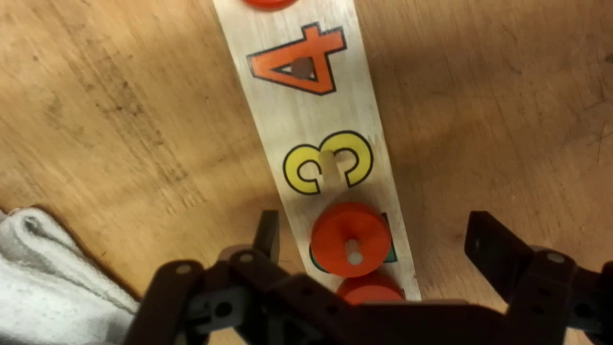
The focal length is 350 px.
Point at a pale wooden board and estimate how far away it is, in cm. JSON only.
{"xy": [315, 115], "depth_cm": 16.3}
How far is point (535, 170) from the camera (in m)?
0.174
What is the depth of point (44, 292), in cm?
17.7
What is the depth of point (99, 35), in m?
0.153
